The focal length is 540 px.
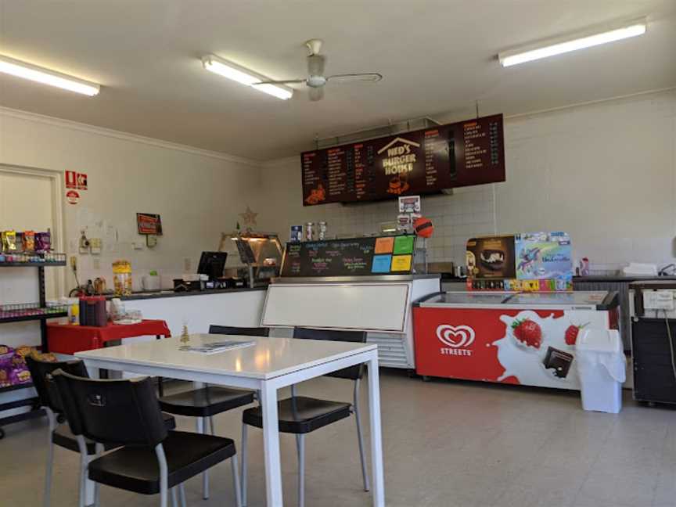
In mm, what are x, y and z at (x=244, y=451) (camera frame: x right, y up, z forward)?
(-476, -1005, 2723)

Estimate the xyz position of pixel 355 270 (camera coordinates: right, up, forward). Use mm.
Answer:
(184, -175, 5582)

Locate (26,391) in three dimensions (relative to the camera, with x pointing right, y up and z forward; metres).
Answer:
(-2.50, -1.11, 4.29)

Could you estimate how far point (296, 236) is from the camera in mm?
6242

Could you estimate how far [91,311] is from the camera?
4027 millimetres

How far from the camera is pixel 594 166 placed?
6.32 metres

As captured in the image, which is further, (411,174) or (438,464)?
(411,174)

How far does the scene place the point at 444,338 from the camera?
4969 millimetres

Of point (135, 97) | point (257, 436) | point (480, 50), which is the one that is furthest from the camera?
point (135, 97)

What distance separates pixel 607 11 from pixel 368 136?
3.59 m

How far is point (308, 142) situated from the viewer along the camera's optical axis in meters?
7.69

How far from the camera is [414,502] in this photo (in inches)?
104

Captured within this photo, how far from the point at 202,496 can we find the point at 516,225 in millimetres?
5270

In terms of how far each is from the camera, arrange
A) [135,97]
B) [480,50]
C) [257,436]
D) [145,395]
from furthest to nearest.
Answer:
[135,97]
[480,50]
[257,436]
[145,395]

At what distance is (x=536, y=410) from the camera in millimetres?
4082

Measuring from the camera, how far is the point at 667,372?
3.92 m

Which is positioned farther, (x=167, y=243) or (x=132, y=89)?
(x=167, y=243)

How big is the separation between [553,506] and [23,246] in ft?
13.4

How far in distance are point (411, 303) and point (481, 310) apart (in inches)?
27.2

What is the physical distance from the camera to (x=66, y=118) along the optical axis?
607cm

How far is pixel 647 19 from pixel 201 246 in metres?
6.02

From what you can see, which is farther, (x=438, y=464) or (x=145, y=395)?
(x=438, y=464)

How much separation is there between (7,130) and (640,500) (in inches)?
249
